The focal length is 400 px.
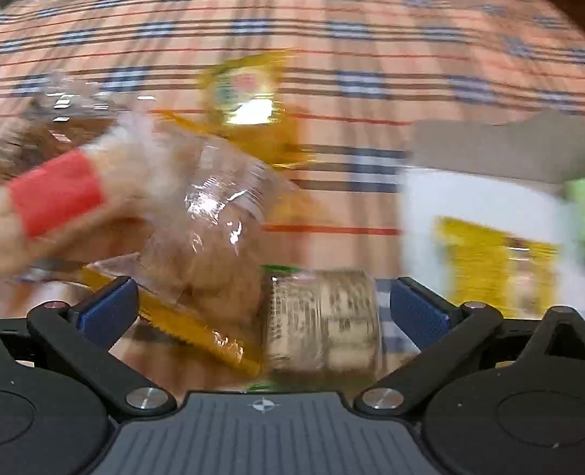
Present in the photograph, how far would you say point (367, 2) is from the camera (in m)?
0.382

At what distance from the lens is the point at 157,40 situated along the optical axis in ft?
1.046

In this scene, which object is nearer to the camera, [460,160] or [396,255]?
[396,255]

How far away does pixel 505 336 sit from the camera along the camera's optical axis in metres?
0.080

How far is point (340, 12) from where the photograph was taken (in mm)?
360

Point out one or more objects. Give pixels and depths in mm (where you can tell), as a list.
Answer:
- small silvery packet (323, 327)
- clear cookie pack (203, 252)
- yellow packet (491, 263): 176 mm
- white open box (480, 198): 214 mm

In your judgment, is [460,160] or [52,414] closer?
[52,414]

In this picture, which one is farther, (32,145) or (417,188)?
(417,188)

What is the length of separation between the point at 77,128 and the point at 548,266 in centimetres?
25.6

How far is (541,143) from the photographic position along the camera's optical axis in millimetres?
205

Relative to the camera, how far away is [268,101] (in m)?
0.198

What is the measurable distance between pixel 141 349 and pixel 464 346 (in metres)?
0.132

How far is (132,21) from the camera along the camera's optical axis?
34.7cm

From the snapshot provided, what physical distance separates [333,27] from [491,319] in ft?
1.090

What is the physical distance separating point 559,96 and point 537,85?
25 mm

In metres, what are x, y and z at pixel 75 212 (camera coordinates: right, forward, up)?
(-0.091, 0.152, 0.008)

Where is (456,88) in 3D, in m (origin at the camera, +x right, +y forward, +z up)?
(0.132, 0.284, 0.114)

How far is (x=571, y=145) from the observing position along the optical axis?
0.199 meters
